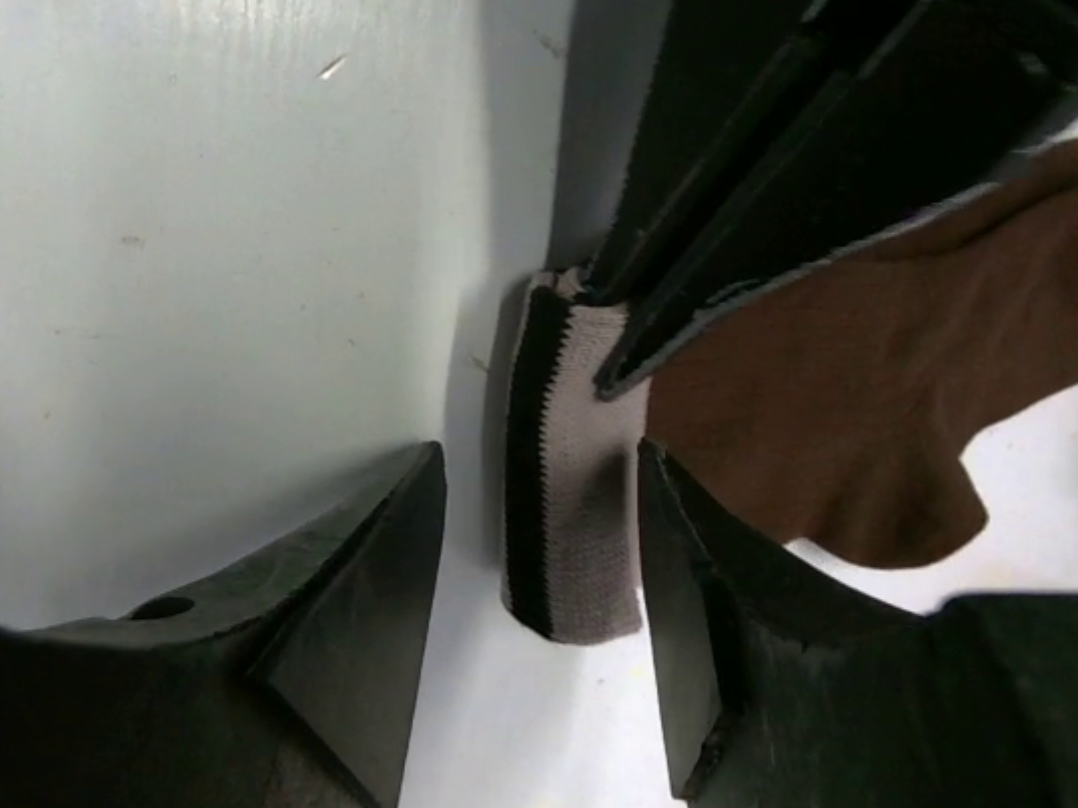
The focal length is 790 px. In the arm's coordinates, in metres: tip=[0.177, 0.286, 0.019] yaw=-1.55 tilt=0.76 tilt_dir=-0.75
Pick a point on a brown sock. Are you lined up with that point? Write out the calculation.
Brown sock: at (826, 410)
Going straight down, the gripper lands at: (537, 464)
Gap right in the picture ≈ 0.096 m
Gap up in the picture ≈ -0.015 m (measured parallel to the ground, though from here the point appears above the landing spot)
Picture right, in the arm's axes = (cos(yaw), sin(yaw)) = (cos(-1.55), sin(-1.55)) = (0.021, -1.000)
Picture up, in the arm's axes = (-sin(yaw), cos(yaw)) = (1.000, 0.021)
Move = gap right × picture right + gap up × picture up = 0.096 × (0.021, -1.000) + (-0.015) × (1.000, 0.021) = (-0.013, -0.096) m
Target = tip + move = (0.177, 0.286) + (-0.013, -0.096) = (0.164, 0.190) m
Length of the move = √((-0.013)² + (-0.096)²) = 0.097 m
Lined up (within 0.02 m)? 0.097 ≥ 0.02, so no
